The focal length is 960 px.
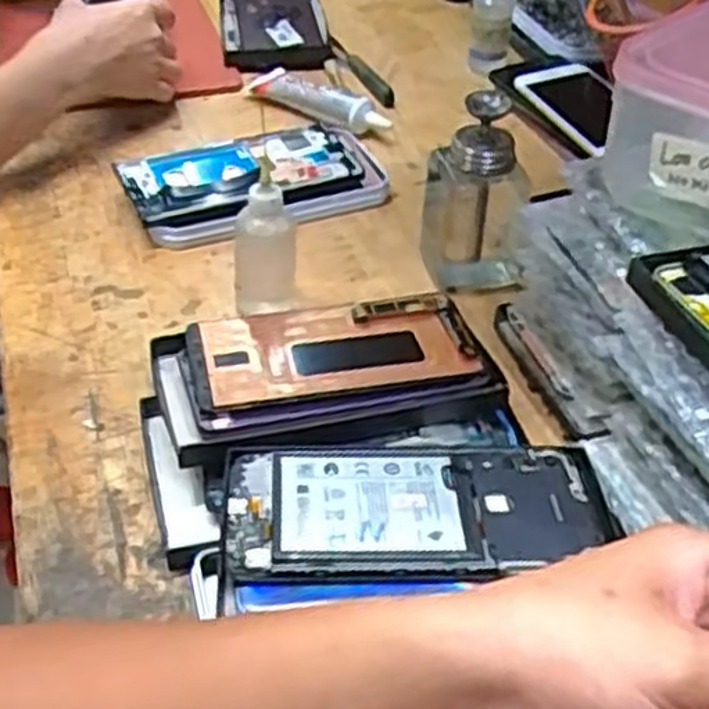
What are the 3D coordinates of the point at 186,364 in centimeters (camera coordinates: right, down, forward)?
(-9.0, 0.5, 50.8)

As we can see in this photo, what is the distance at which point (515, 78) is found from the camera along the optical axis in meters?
0.758

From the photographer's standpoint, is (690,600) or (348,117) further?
(348,117)

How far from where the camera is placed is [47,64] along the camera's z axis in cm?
62.9

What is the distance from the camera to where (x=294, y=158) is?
689mm

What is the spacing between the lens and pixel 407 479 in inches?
17.60

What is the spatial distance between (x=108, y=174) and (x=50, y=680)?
0.432m

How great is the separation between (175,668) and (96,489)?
0.167 metres

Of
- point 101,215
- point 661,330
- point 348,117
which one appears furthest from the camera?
point 348,117

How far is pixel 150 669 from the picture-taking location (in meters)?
0.331

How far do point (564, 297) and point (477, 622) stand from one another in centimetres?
21.7

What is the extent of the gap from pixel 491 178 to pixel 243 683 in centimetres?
34.3

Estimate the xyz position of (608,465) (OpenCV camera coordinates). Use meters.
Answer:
(0.120, 0.052, 0.466)

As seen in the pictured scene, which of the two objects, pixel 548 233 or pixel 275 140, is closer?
pixel 548 233

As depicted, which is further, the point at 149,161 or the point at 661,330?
the point at 149,161

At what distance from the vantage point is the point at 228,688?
0.325 meters

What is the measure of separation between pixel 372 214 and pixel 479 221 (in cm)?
11.0

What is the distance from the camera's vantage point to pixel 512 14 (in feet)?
2.629

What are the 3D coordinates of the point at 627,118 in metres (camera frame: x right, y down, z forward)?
(0.123, -0.106, 0.433)

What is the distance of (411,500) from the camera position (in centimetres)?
43.6

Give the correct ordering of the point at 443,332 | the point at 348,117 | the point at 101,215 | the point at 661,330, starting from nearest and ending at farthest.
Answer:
the point at 661,330 → the point at 443,332 → the point at 101,215 → the point at 348,117

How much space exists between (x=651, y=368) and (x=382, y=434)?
13.3 cm

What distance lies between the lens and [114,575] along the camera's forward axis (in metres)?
0.443
